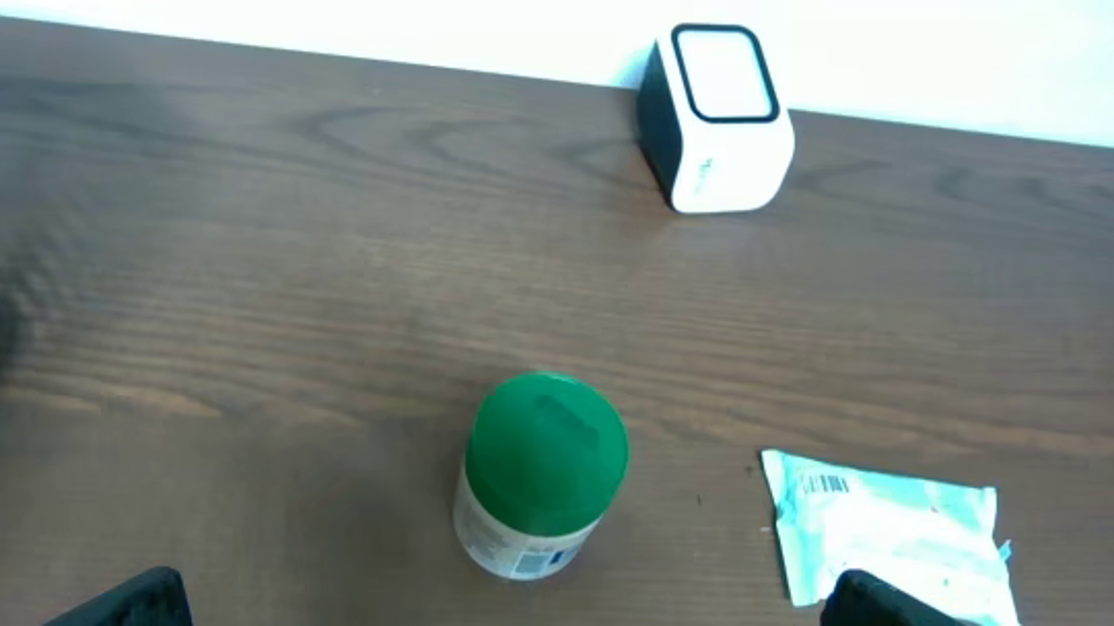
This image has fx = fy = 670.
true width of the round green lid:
6.2 cm
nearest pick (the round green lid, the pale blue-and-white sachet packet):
the round green lid
